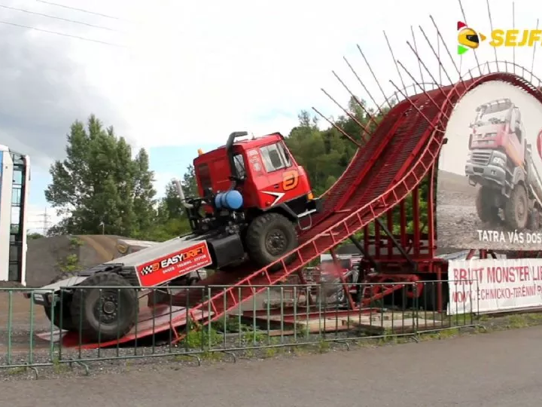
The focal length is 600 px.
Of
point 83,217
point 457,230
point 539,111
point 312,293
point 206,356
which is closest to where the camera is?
point 206,356

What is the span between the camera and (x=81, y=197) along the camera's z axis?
51841 mm

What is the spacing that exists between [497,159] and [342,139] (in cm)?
4830

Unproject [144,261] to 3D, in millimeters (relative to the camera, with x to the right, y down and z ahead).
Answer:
(-2406, 1107, 11348)

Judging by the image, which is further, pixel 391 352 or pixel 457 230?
pixel 457 230

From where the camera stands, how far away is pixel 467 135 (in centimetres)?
1863

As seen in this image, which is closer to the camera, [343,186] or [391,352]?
[391,352]

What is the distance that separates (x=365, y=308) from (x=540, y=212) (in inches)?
378

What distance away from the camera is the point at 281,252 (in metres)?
14.0

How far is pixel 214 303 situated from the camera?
1182 cm

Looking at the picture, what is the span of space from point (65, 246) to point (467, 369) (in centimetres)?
2913

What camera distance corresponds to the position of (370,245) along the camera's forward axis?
20.8m

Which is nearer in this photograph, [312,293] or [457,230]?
[312,293]

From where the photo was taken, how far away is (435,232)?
714 inches

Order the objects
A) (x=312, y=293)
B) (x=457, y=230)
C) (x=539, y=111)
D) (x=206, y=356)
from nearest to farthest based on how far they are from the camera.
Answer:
(x=206, y=356)
(x=312, y=293)
(x=457, y=230)
(x=539, y=111)

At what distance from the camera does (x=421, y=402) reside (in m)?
7.26

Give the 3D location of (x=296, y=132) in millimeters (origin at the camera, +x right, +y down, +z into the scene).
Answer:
(3245, -9204, 78288)

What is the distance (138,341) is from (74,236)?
2560 cm

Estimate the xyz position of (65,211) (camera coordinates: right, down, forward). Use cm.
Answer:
(-1824, 70, 5289)

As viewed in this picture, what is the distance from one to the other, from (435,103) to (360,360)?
10.8 m

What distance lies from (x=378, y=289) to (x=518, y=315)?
4.23 metres

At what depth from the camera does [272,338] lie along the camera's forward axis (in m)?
11.2

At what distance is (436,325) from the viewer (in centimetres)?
1317
